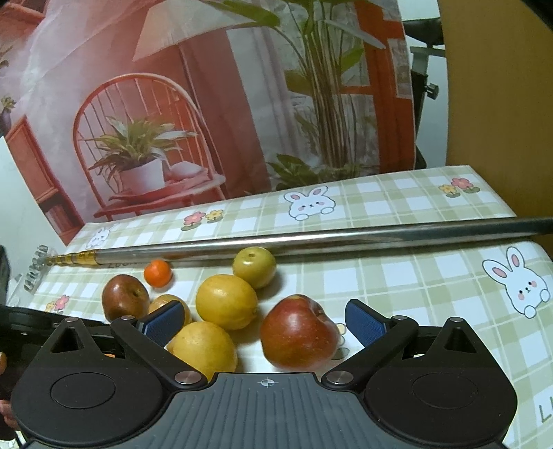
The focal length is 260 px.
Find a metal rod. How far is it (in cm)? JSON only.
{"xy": [467, 231], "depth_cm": 23.5}
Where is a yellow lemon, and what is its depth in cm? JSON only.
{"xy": [225, 299], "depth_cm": 22.7}
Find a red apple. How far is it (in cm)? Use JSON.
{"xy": [300, 338], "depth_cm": 17.3}
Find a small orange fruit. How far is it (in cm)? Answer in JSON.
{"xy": [158, 273], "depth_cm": 31.8}
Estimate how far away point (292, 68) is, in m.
0.46
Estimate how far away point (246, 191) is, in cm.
67.5
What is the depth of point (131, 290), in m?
0.27
